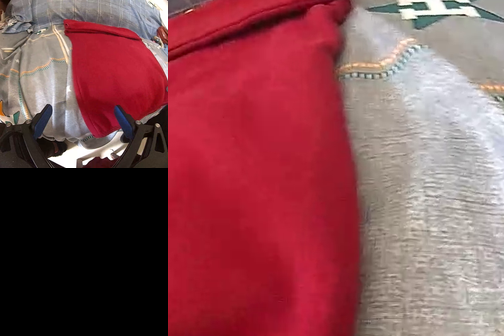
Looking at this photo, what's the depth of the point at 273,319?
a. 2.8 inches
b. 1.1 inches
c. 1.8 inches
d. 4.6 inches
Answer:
d.
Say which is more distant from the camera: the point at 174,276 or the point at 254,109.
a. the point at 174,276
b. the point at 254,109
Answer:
b.
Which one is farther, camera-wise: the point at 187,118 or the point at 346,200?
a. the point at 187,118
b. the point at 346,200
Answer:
a.
